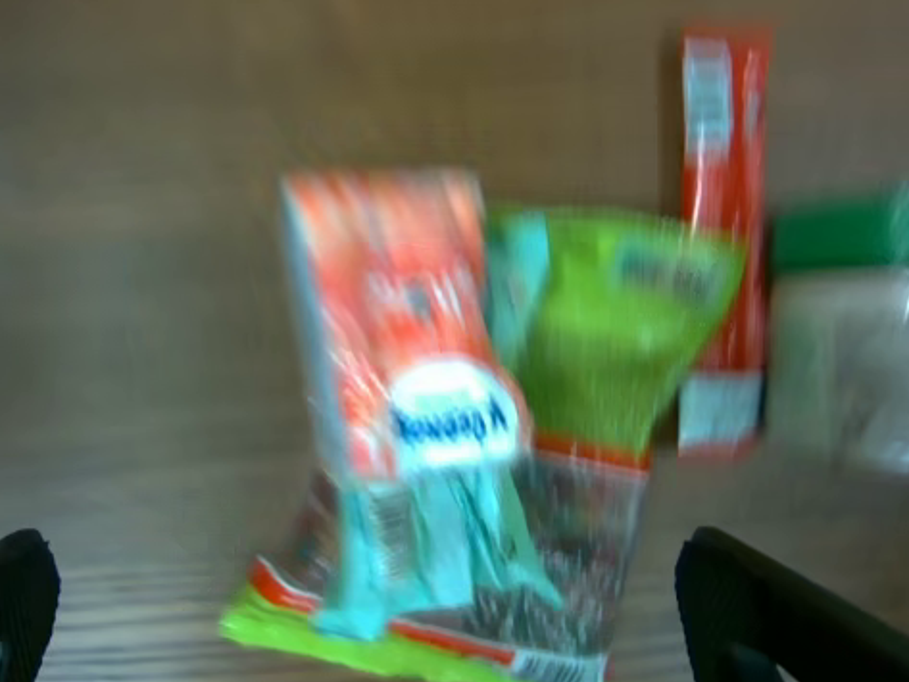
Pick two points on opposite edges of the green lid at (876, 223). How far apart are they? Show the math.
True span ≈ 2.0 cm
Edges: (875, 196), (879, 265)
Apparent span = √((879 − 875)² + (265 − 196)²) = 69 px
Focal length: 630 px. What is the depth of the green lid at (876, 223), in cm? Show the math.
Depth = focal length × true span / apparent span = 630 × 2.0 / 69 = 18.3 cm
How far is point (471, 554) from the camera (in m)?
0.183
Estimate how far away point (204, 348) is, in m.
0.224
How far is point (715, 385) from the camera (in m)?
0.225
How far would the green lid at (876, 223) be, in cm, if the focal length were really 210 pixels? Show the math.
Depth = focal length × true span / apparent span = 210 × 2.0 / 69 = 6.1 cm
